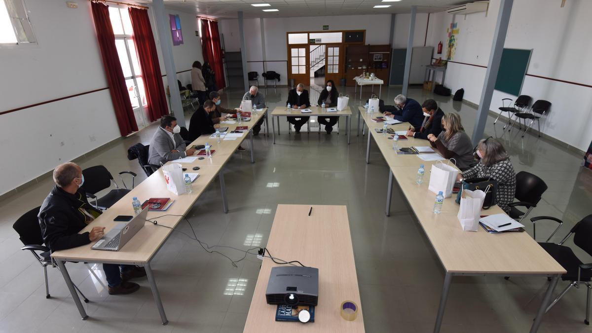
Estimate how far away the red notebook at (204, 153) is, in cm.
415.6
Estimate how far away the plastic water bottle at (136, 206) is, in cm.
272.7
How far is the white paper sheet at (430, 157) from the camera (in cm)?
378.1
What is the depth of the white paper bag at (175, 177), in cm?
299.4
